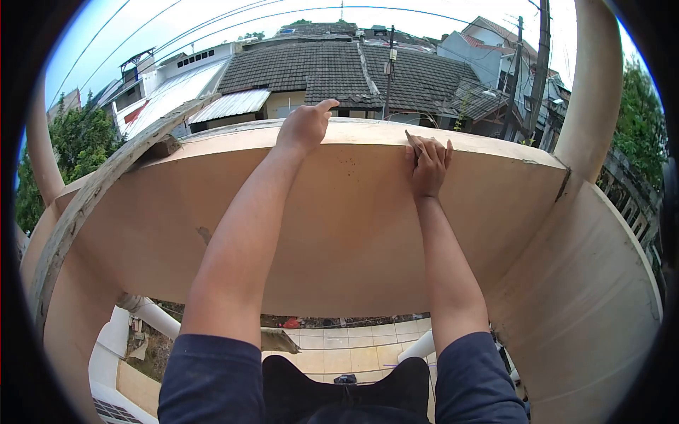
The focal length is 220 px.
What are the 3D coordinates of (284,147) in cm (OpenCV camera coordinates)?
(-9.7, -10.2, 32.0)

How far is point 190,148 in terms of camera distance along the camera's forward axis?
1.393 ft

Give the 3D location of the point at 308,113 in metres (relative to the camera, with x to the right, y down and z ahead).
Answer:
(-0.067, -0.173, 0.348)

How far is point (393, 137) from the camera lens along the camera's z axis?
17.64 inches

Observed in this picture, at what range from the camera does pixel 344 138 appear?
1.400 ft

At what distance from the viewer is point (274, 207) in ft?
0.853

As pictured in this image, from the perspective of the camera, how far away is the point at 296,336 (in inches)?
123.81

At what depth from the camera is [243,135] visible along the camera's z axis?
459mm

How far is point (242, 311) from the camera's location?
0.601 feet

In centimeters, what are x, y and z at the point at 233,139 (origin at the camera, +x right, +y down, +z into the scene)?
(-26.8, -17.2, 44.1)

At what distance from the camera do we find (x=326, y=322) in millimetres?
3486

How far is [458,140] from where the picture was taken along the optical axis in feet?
1.565

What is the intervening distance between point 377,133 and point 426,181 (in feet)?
0.500
